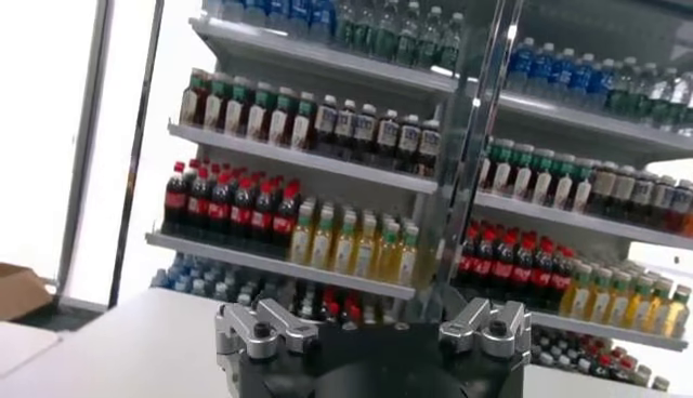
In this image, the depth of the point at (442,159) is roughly 115.9 cm.
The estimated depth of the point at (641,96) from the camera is 119.4 cm.
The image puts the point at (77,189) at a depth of 171.1 cm.
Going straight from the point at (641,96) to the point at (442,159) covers 72.4 cm.
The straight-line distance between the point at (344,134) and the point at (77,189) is 142.3 cm.
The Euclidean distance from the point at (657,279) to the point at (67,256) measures 254.6 cm.
